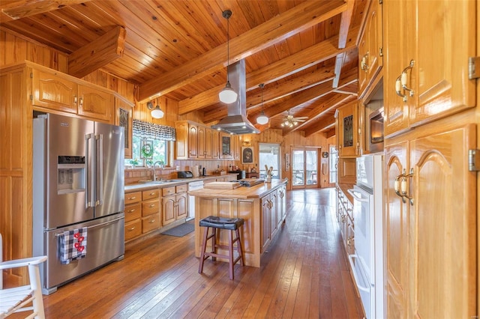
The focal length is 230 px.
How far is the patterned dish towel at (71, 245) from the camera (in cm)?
237.3
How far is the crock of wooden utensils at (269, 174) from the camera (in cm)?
408.6
